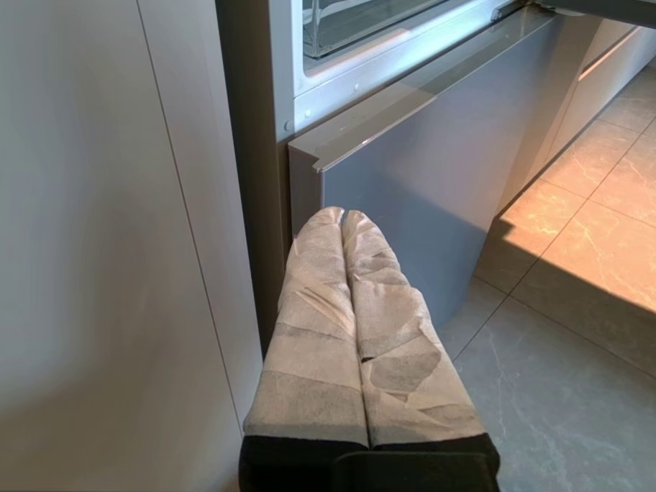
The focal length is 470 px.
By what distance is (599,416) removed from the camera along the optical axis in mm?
1096

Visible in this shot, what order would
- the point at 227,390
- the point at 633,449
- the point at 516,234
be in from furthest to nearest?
1. the point at 516,234
2. the point at 633,449
3. the point at 227,390

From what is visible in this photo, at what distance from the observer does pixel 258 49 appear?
0.403m

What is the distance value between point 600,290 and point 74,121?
4.645 feet

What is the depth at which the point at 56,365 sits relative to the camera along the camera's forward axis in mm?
396

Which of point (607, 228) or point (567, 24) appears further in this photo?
point (607, 228)

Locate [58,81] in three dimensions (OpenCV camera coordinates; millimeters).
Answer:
(-170, -104, 286)

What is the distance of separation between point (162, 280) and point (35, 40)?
0.241 m

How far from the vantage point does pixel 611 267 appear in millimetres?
1417

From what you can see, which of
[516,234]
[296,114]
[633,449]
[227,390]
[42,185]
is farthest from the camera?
[516,234]

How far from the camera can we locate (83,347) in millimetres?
410

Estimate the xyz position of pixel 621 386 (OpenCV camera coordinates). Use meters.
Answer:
(0.695, 0.334, 1.150)

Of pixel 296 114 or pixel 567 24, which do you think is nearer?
pixel 296 114

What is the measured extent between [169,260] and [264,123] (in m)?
0.161

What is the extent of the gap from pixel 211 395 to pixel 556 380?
887 mm

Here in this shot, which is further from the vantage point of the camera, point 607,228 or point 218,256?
point 607,228

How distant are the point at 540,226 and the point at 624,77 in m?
0.952

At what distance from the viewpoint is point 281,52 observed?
1.344 feet

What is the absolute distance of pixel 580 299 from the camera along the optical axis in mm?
1332

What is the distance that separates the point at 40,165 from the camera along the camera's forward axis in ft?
0.993

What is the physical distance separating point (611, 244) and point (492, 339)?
56.5cm

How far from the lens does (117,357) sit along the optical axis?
453 mm

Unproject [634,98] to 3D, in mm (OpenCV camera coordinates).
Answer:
(1314, -636, 2102)
